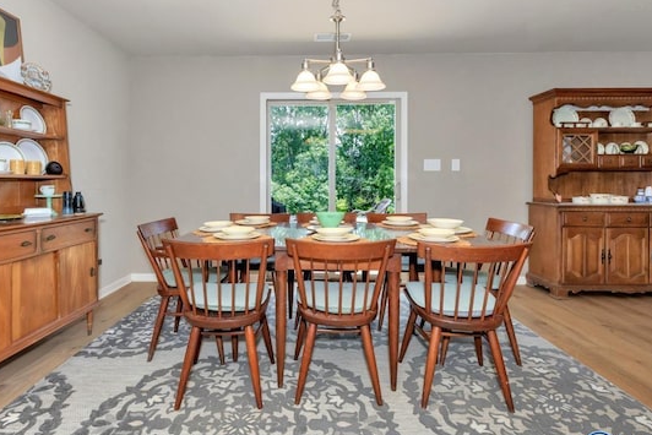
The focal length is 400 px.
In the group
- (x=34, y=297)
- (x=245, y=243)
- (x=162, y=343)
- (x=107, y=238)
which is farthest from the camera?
(x=107, y=238)

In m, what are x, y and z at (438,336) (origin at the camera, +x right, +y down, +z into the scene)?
(0.52, 0.55, 1.89)

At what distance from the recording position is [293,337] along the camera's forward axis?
278 centimetres

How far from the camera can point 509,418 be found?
1.82 m

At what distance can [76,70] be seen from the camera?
340 cm

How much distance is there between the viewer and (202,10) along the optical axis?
126 inches

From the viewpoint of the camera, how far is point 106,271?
386 cm

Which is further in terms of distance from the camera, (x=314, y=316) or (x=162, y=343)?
(x=162, y=343)

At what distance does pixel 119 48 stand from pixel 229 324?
11.6 ft

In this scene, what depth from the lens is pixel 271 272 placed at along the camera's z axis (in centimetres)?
293

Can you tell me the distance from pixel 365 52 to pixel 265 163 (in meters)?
1.57

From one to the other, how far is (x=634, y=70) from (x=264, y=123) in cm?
394

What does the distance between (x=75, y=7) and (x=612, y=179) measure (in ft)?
17.4

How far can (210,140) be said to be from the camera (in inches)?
172

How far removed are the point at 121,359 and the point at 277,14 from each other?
2790 mm

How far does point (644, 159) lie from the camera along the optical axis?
3966 mm

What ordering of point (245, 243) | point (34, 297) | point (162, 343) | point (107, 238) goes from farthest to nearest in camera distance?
point (107, 238) > point (162, 343) > point (34, 297) > point (245, 243)

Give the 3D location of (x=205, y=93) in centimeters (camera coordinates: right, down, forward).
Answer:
(-131, -134, 434)

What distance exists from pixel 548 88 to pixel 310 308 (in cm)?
383

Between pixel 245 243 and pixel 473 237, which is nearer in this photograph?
pixel 245 243

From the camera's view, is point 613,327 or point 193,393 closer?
point 193,393

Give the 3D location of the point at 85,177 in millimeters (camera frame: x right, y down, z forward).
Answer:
(-2135, -359, 3536)

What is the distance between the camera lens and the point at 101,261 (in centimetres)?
370
